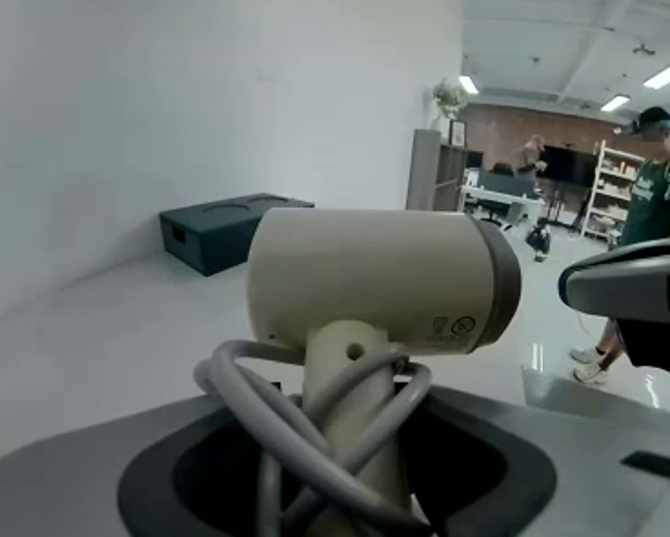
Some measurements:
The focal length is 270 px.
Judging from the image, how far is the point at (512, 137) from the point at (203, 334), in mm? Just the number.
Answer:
5309
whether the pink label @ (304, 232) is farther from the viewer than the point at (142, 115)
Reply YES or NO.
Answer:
no pink label in view
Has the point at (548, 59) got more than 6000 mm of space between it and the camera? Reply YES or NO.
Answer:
NO
